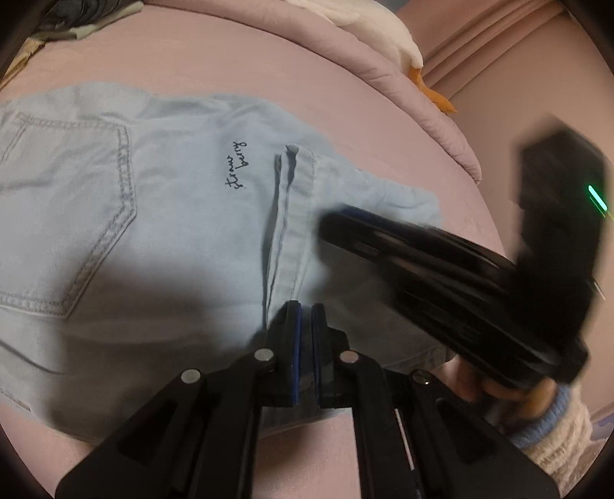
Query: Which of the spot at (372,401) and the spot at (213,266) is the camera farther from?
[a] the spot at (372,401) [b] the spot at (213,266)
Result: [b] the spot at (213,266)
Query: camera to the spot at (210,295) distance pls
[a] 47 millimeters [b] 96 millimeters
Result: [b] 96 millimeters
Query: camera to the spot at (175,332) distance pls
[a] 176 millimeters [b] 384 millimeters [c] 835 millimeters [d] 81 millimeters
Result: [d] 81 millimeters
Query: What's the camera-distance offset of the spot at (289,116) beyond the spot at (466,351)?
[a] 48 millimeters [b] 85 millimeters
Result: [b] 85 millimeters
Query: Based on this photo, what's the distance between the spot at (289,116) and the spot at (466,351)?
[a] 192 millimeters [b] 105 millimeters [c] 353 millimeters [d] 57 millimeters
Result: [a] 192 millimeters
